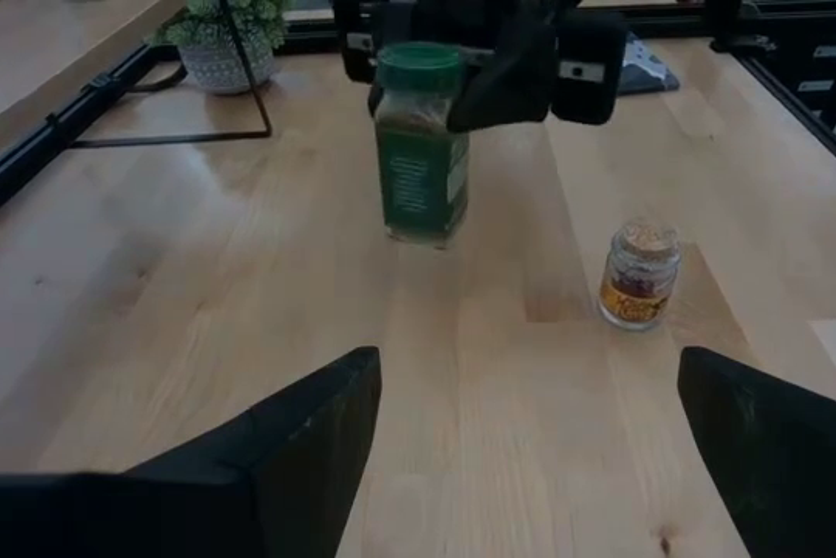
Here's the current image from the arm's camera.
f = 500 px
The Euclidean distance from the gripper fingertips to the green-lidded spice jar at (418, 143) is 17.8 cm.
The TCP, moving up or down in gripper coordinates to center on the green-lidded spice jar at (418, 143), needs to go 3.6 cm up.
